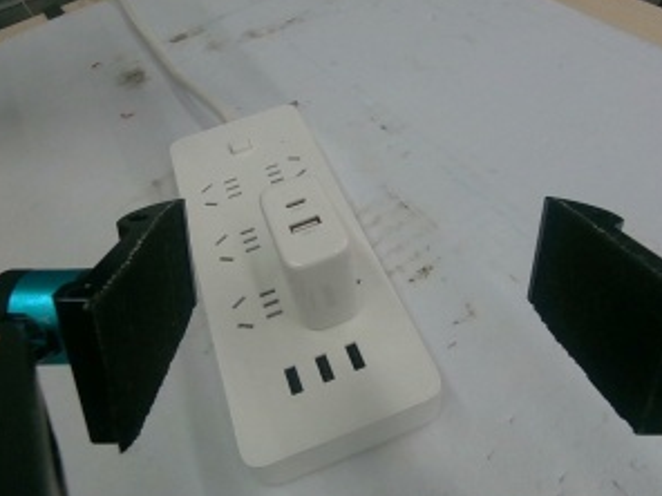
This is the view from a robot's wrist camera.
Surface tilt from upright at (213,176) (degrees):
89
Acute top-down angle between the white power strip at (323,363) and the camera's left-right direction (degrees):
71
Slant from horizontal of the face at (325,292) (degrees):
86
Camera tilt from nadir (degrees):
38
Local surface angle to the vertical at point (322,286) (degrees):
3
